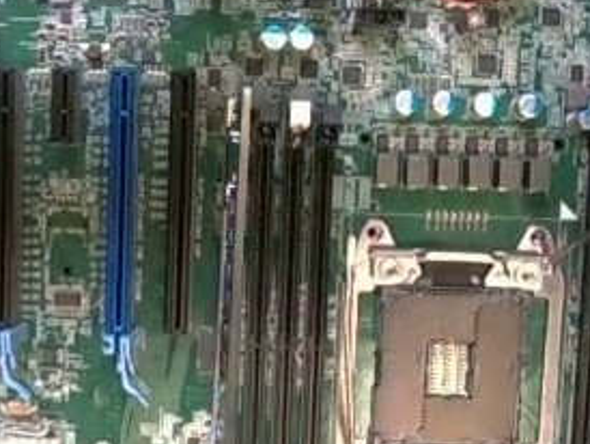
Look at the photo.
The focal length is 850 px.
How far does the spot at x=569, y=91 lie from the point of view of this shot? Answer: Approximately 309 millimeters.
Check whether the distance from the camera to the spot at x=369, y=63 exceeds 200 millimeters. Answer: Yes.
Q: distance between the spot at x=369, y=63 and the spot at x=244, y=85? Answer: Approximately 44 millimeters.
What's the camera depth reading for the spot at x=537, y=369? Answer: Approximately 314 millimeters.
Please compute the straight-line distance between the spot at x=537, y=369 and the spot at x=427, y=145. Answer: Approximately 88 millimeters.
